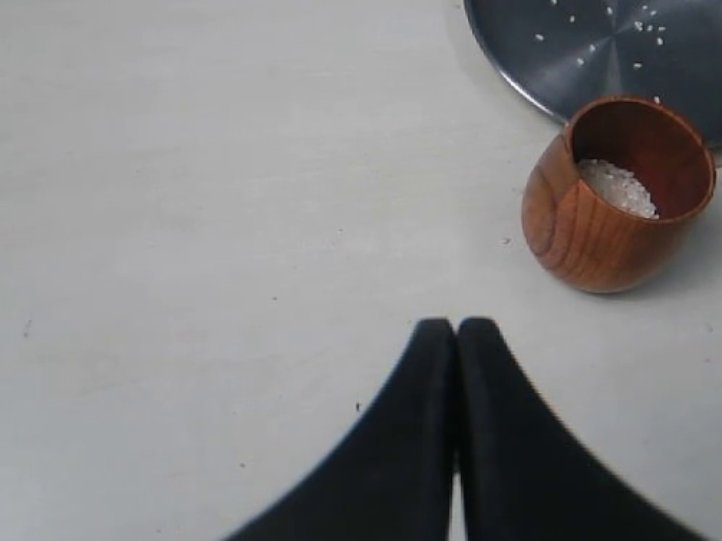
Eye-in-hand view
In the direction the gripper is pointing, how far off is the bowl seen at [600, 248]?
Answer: about 0.171 metres
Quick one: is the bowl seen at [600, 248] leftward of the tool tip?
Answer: no
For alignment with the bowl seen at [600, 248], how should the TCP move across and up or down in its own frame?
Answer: 0.063 metres right, 0.059 metres down
